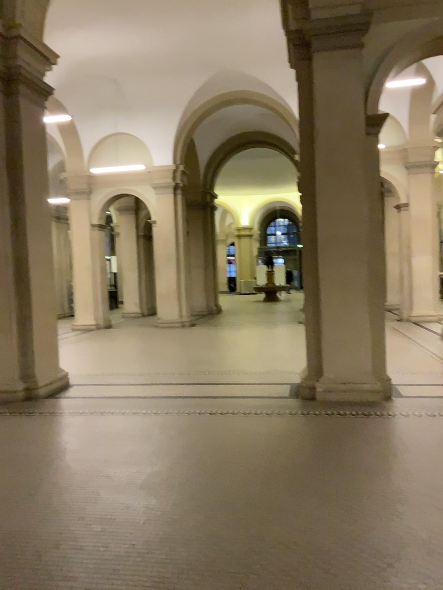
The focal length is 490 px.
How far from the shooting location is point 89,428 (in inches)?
188

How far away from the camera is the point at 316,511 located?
303 cm

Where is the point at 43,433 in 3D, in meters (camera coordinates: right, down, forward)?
(-1.69, 1.38, 4.70)

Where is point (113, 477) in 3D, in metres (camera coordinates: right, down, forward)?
(-0.80, 1.40, 3.65)

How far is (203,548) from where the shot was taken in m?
2.67

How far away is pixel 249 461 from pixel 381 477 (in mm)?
990

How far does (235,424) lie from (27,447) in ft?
6.27

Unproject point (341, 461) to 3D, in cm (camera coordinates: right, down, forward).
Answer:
(94, 134, 383)

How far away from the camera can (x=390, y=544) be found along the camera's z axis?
8.71ft

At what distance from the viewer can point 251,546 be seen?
2674 mm

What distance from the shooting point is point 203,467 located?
148 inches

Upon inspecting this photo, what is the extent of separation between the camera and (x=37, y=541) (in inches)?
110

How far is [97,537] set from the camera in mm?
2822

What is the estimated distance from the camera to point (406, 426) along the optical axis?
181 inches
